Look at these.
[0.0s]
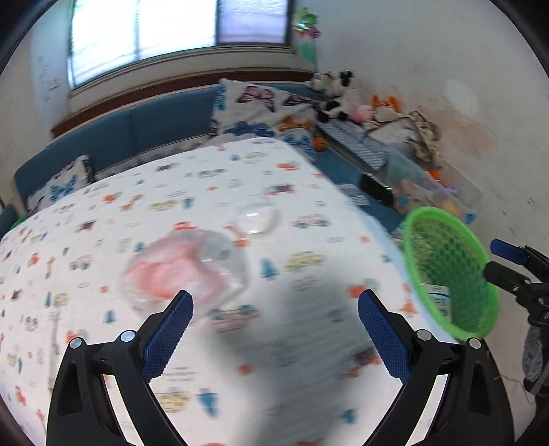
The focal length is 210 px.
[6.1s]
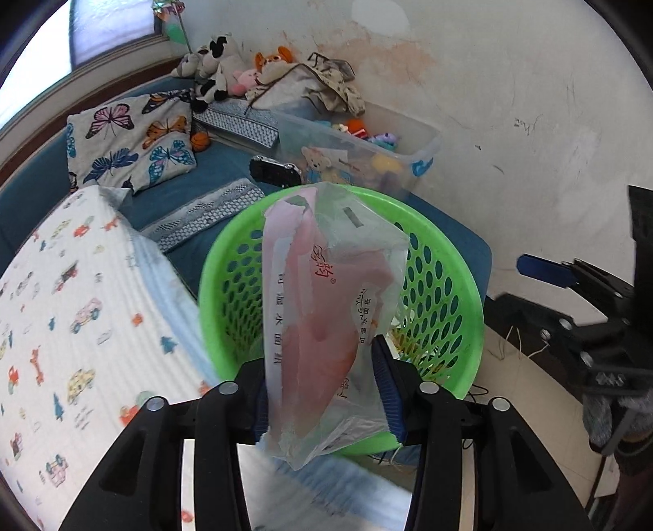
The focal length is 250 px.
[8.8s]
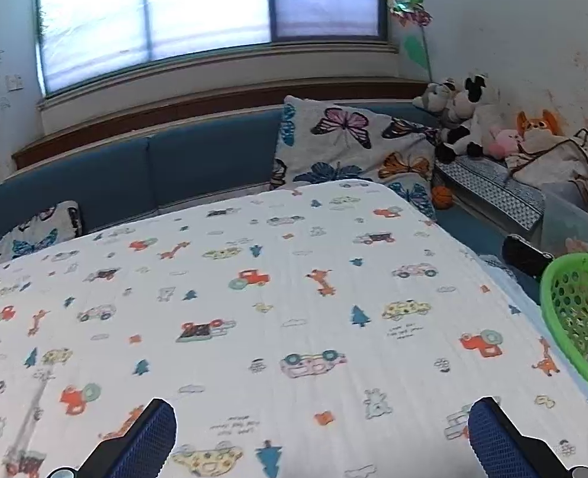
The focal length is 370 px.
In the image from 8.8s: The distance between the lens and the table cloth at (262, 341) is 31.5 cm.
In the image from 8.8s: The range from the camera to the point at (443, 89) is 132.3 cm.
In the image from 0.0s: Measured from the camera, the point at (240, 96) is 90.8 cm away.
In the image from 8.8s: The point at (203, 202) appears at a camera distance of 131.5 cm.
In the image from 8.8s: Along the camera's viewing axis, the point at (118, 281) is 43.2 cm out.
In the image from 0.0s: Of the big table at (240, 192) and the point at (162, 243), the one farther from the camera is the big table at (240, 192).
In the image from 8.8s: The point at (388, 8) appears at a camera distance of 186.6 cm.
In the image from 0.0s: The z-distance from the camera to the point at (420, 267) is 42.7 cm.
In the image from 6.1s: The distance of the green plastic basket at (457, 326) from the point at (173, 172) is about 97.4 cm.
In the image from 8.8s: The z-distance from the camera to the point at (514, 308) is 31.7 cm.
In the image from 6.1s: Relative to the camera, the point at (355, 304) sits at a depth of 10.9 cm.
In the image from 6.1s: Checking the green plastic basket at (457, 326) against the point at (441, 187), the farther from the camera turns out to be the point at (441, 187).
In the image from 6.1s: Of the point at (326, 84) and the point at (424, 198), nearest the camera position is the point at (326, 84).
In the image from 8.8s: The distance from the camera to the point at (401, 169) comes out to 124.3 cm.
